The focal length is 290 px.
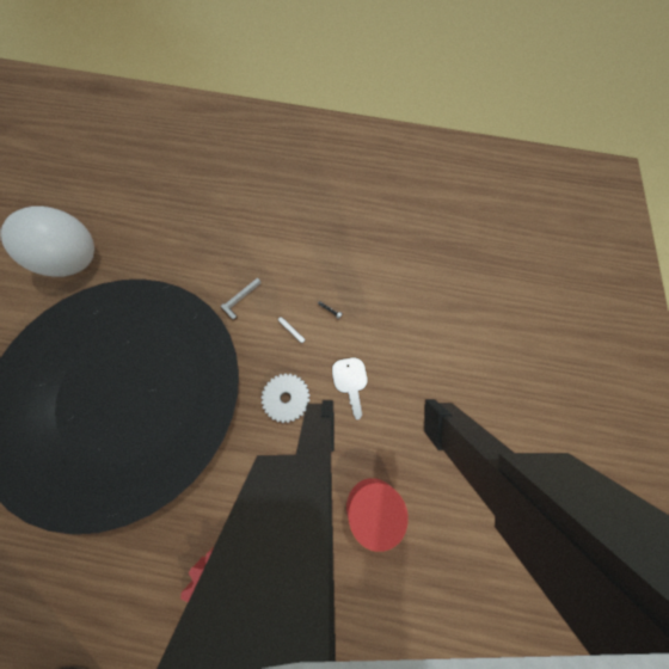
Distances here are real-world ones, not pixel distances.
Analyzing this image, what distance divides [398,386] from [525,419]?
10.8 centimetres

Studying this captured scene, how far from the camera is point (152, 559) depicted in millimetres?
206

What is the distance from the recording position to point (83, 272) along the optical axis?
0.899 ft

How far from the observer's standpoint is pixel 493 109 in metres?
1.251

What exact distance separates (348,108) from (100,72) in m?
1.071

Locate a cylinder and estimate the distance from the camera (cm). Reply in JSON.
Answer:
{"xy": [376, 515], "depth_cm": 19.7}

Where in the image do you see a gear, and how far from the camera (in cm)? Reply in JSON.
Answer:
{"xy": [276, 393], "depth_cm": 23.7}

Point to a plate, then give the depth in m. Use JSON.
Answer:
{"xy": [112, 405], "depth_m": 0.234}

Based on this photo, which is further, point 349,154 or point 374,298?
point 349,154

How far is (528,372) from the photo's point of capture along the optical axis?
0.842ft

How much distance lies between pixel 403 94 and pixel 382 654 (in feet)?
5.454

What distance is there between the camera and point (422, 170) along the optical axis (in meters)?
0.326

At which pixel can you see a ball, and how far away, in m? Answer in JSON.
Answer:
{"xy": [47, 241], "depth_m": 0.229}

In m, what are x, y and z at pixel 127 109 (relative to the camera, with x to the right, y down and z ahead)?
(-0.242, -0.263, 0.342)

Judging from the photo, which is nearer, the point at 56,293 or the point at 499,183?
the point at 56,293

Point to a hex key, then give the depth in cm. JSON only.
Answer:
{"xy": [237, 299], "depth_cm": 26.5}

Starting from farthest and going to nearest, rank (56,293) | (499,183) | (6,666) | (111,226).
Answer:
(499,183), (111,226), (56,293), (6,666)

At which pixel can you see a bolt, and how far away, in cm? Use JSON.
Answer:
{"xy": [331, 311], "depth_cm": 26.4}

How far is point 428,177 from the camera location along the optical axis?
0.323 meters

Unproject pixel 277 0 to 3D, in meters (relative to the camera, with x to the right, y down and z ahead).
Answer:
(-0.281, -1.656, 1.449)

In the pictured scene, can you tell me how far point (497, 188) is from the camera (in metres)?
0.321

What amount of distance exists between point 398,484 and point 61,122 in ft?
1.698

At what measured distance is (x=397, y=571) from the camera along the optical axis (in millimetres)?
208
